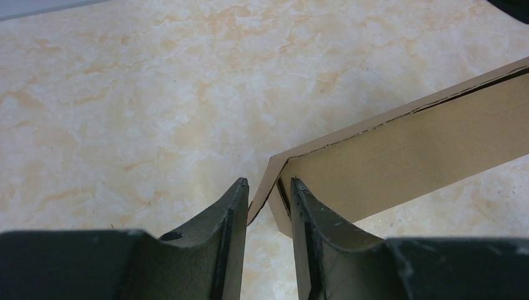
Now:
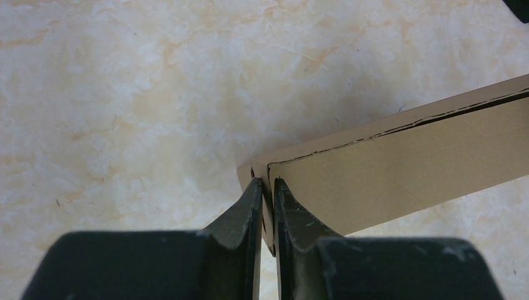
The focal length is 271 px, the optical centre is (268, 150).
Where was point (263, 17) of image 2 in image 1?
[278, 54]
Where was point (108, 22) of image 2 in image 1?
[153, 75]
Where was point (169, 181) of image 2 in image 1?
[207, 200]
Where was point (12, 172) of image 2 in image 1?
[78, 202]
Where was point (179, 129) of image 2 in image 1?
[214, 153]
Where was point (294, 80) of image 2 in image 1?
[312, 101]
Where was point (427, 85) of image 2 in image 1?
[441, 90]
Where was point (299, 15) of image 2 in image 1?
[309, 48]
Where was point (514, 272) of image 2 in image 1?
out of view
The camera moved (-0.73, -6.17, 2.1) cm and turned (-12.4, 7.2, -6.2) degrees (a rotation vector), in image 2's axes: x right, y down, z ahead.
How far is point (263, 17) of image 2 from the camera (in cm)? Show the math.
Same point in image 1: (278, 54)
Lens distortion: small
Without the rotation = (278, 54) rotated by (12.4, -7.2, 6.2) degrees = (258, -19)
Parallax in y = -19 - 17 = -36 px
Pixels from centre = -19 - 150 = -169 px
Depth = (focal length · move down - pixels from centre · move ahead) / parallax = (271 · (-6.17) - (-169) · 2.1) / (-36) = (-1672.07 - (-354.9)) / (-36) = -1317.17 / (-36) = 36.6 cm
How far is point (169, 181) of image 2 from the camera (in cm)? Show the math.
Same point in image 1: (207, 200)
Lens distortion: small
Without the rotation = (207, 200) rotated by (12.4, -7.2, 6.2) degrees = (169, 133)
Parallax in y = 133 - 181 = -48 px
Pixels from centre = 133 - 150 = -17 px
Depth = (focal length · move down - pixels from centre · move ahead) / parallax = (271 · (-6.17) - (-17) · 2.1) / (-48) = (-1672.07 - (-35.7)) / (-48) = -1636.37 / (-48) = 34.1 cm
